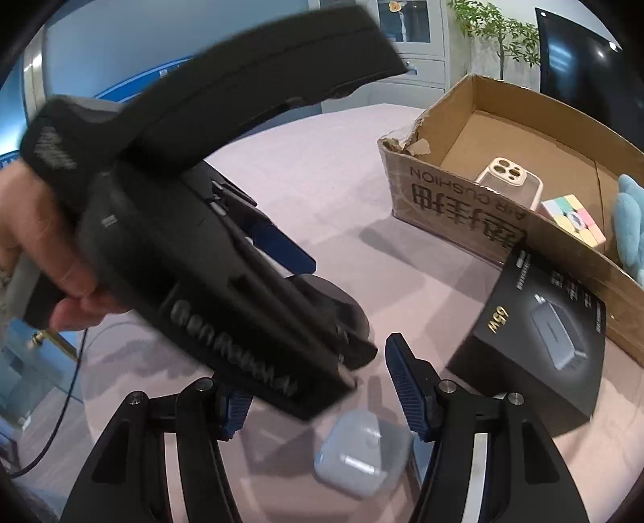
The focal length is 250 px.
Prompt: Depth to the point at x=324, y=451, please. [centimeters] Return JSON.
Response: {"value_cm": 9.8}

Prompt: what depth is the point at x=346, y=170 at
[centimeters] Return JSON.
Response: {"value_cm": 31.0}

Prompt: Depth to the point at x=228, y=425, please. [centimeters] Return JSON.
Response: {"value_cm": 6.3}

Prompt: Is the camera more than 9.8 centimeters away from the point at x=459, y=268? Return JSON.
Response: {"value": true}

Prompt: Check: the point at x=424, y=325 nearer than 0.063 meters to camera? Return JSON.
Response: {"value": false}

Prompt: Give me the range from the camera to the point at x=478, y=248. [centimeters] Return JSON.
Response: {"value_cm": 16.9}

